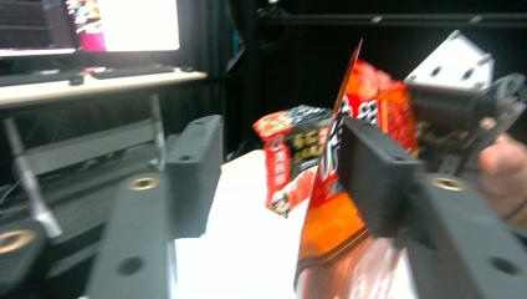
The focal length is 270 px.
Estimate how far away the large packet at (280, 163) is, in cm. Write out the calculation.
Physical size ≈ 17.0 cm
Edge pixels: (269, 208), (295, 107)
Size in the image = √((295 − 269)² + (208 − 107)²) = 104 px
Depth = focal length × physical size ÷ size in the image = 270 × 17.0 ÷ 104 = 44.1 cm
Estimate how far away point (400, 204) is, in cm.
8.1
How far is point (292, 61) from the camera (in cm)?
146.9
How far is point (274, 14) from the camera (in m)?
1.432
